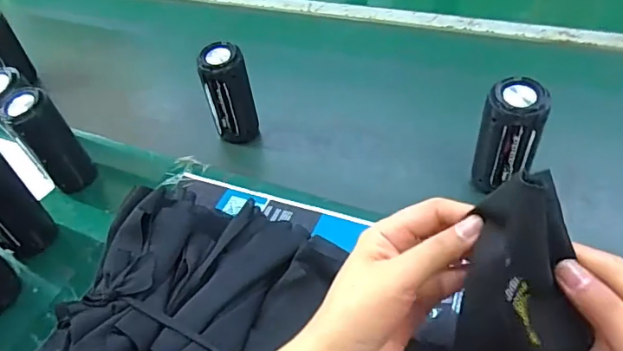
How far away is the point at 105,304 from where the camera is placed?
416 mm

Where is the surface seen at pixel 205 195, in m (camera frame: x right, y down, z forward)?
(-0.135, 0.025, 0.615)

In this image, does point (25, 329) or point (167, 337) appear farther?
point (25, 329)

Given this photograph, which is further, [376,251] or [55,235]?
[55,235]

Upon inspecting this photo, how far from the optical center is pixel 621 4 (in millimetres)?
1382

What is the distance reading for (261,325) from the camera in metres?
0.423

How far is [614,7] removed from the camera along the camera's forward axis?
1.396m

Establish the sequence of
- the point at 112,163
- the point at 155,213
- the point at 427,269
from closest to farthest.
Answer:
the point at 427,269, the point at 155,213, the point at 112,163

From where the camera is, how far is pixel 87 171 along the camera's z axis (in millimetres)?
658

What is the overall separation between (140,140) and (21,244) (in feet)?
0.817

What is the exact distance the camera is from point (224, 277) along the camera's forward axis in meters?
0.450

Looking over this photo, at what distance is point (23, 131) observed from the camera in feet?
1.874

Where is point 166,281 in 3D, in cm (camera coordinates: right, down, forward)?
(-13.2, 9.6, 43.9)

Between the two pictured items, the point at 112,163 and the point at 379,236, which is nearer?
the point at 379,236

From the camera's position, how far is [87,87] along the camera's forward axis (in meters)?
0.904

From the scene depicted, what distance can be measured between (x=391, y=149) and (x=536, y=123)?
217mm

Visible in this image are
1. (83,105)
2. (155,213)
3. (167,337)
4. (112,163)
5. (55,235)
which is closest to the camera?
(167,337)

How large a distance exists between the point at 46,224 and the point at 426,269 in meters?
0.494

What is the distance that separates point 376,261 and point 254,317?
0.532 ft

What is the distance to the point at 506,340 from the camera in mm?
290

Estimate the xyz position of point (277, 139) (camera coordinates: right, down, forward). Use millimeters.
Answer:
(-50, -54, 715)

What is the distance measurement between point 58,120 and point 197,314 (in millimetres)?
342

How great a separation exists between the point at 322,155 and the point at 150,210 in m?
0.293
